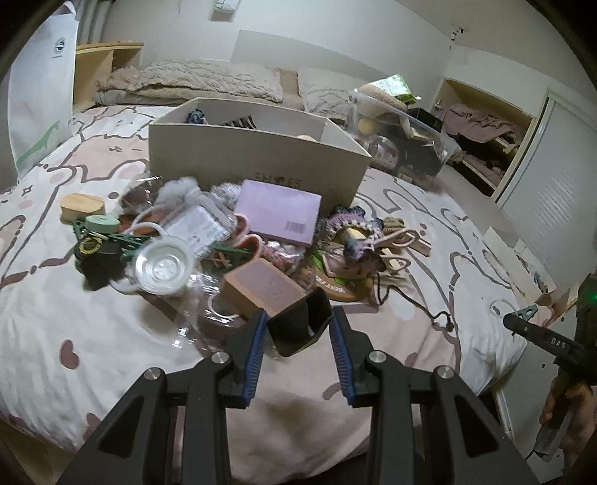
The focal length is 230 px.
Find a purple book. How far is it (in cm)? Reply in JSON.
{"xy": [278, 213], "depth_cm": 25.7}
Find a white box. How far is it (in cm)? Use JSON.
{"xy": [328, 167], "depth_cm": 29.6}
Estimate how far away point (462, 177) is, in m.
1.044
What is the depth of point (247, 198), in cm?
26.0
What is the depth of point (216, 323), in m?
0.166
